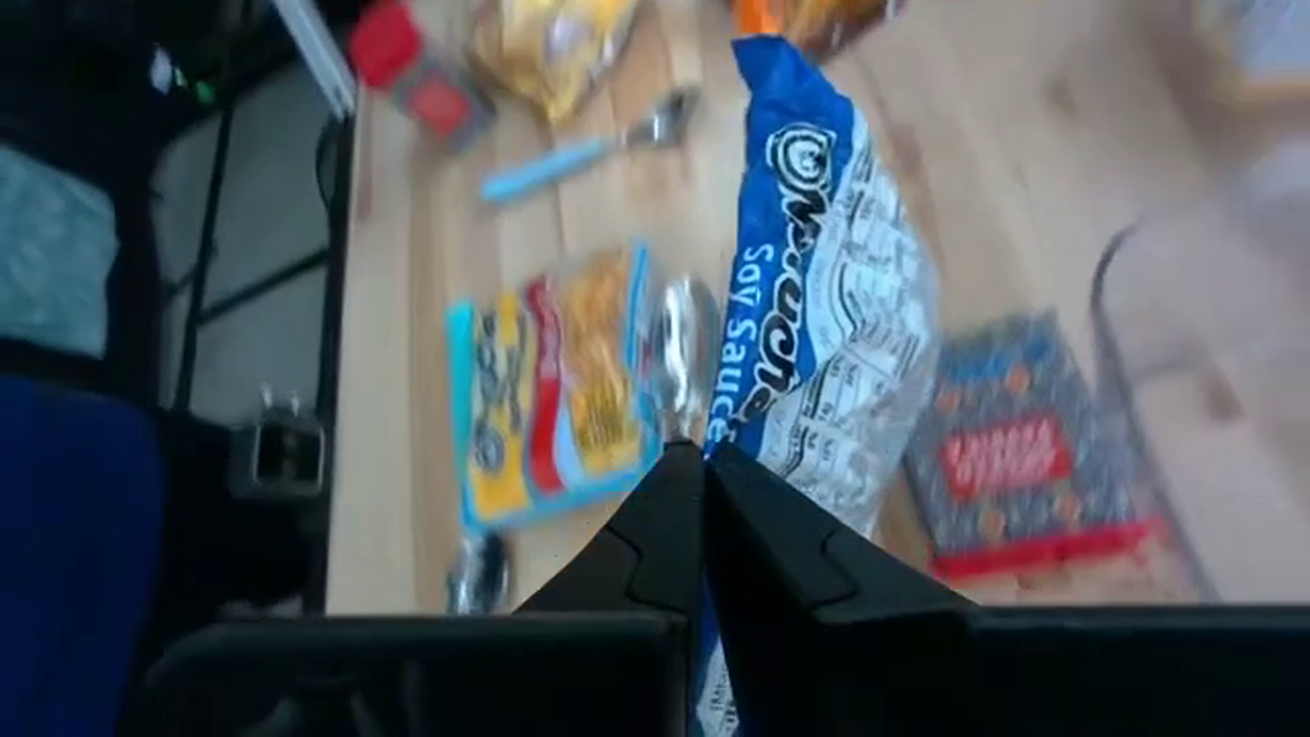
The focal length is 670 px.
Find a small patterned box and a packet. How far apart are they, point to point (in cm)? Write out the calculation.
Small patterned box: at (1016, 467), depth: about 21.6 cm
Packet: at (553, 406), depth: about 31.4 cm
Difference in the image plane: about 16.5 cm
Depth difference = 31.4 - 21.6 = 9.8 cm
Straight-line distance = sqrt(difference in the image plane^2 + depth difference^2) = sqrt(16.5^2 + 9.8^2) = 19.2 cm
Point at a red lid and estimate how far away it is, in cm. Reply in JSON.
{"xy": [383, 44], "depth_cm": 41.1}
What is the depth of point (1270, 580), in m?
0.212
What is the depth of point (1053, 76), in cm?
29.7
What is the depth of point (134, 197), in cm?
233.3
